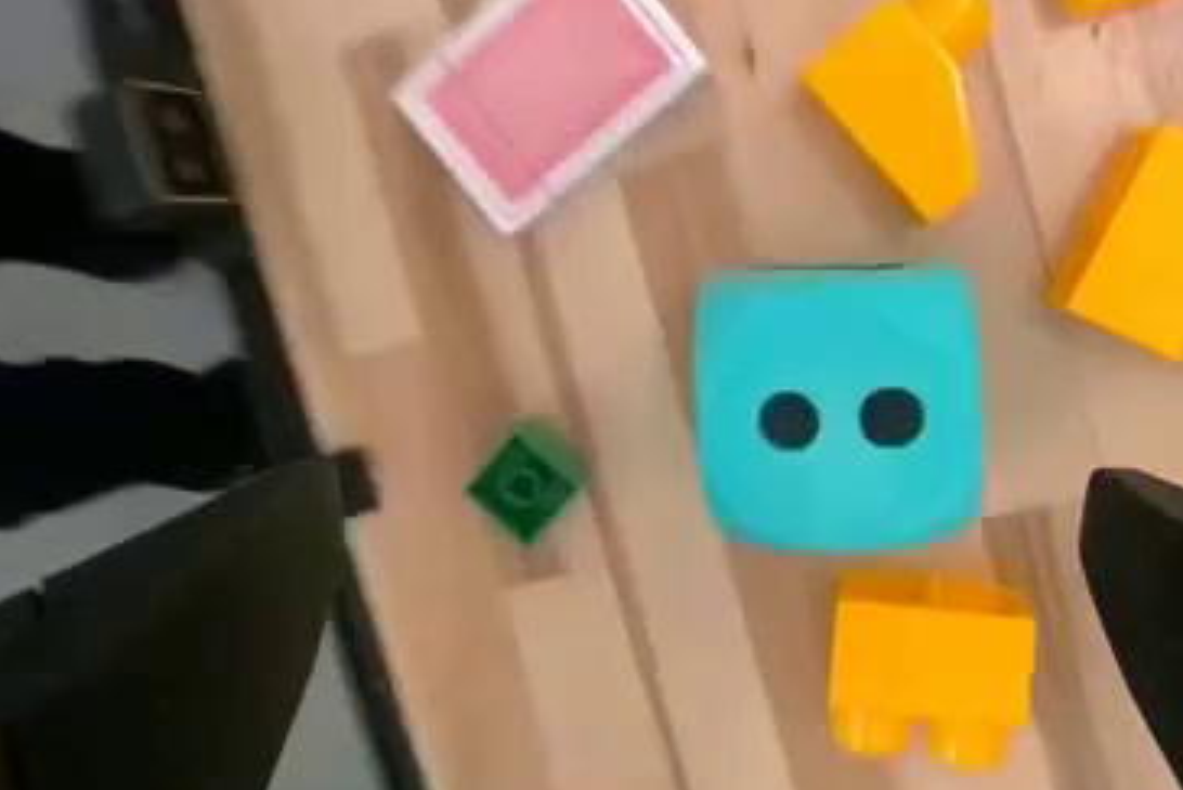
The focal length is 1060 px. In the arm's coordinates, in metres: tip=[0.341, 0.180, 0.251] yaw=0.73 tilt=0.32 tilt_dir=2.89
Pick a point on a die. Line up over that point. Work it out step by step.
Die: at (836, 401)
Going straight down, the gripper lands at: (783, 333)
Offset right in the image ≈ 0.015 m
Offset up in the image ≈ -0.019 m
Image right, in the arm's axes = (cos(yaw), sin(yaw)) = (cos(0.73), sin(0.73)) = (0.745, 0.667)
Image up, in the arm's axes = (-sin(yaw), cos(yaw)) = (-0.667, 0.745)
Move = offset right × image right + offset up × image up = 0.015 × (0.745, 0.667) + (-0.019) × (-0.667, 0.745) = (0.024, -0.004) m
Target = tip + move = (0.341, 0.180) + (0.024, -0.004) = (0.365, 0.176) m
Distance to move = √(0.024² + (-0.004)²) = 0.024 m
Lined up before moving (within 0.02 m)? 0.024 ≥ 0.02, so no
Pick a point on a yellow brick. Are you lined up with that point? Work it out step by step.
Yellow brick: at (934, 664)
Going straight down, the gripper lands at: (783, 333)
Offset right in the image ≈ 0.049 m
Offset up in the image ≈ -0.113 m
Image right, in the arm's axes = (cos(yaw), sin(yaw)) = (cos(0.73), sin(0.73)) = (0.745, 0.667)
Image up, in the arm's axes = (-sin(yaw), cos(yaw)) = (-0.667, 0.745)
Move = offset right × image right + offset up × image up = 0.049 × (0.745, 0.667) + (-0.113) × (-0.667, 0.745) = (0.112, -0.052) m
Target = tip + move = (0.341, 0.180) + (0.112, -0.052) = (0.453, 0.128) m
Distance to move = √(0.112² + (-0.052)²) = 0.123 m
Lined up (within 0.02 m)? 0.123 ≥ 0.02, so no
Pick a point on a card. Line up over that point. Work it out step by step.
Card: at (547, 73)
Going straight down, the gripper lands at: (783, 333)
Offset right in the image ≈ -0.083 m
Offset up in the image ≈ 0.082 m
Image right, in the arm's axes = (cos(yaw), sin(yaw)) = (cos(0.73), sin(0.73)) = (0.745, 0.667)
Image up, in the arm's axes = (-sin(yaw), cos(yaw)) = (-0.667, 0.745)
Move = offset right × image right + offset up × image up = -0.083 × (0.745, 0.667) + 0.082 × (-0.667, 0.745) = (-0.117, 0.006) m
Target = tip + move = (0.341, 0.180) + (-0.117, 0.006) = (0.224, 0.186) m
Distance to move = √((-0.117)² + 0.006²) = 0.117 m
Lined up before moving (within 0.02 m)? 0.117 ≥ 0.02, so no
